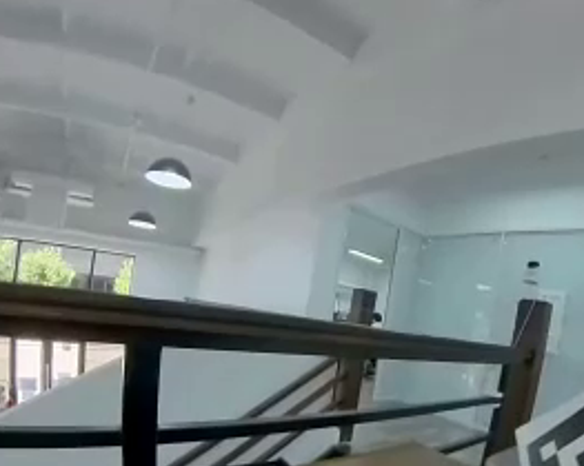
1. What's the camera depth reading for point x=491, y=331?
The depth is 3.27 m.
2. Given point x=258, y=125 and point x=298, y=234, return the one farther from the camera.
It would be point x=258, y=125.
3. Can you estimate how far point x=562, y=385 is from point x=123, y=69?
Roughly 6.01 m in a straight line.
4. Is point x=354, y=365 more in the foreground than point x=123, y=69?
Yes.
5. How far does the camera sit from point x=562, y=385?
Maybe 2.39 m.
